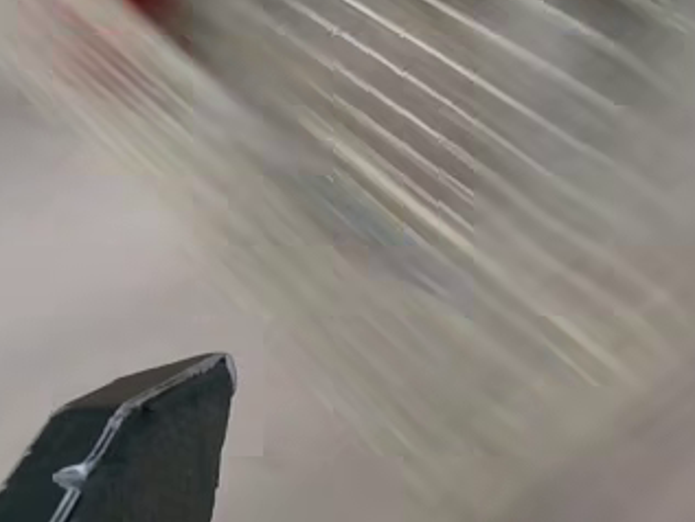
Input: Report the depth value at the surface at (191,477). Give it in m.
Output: It's about 0.091 meters away.
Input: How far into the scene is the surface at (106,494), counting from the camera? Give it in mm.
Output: It's roughly 72 millimeters from the lens.
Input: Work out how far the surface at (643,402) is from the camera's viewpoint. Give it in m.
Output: Roughly 0.237 meters.
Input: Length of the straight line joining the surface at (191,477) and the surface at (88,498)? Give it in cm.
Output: roughly 2.2 centimeters
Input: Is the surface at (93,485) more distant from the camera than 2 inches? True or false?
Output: true
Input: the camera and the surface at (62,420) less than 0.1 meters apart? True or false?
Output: true
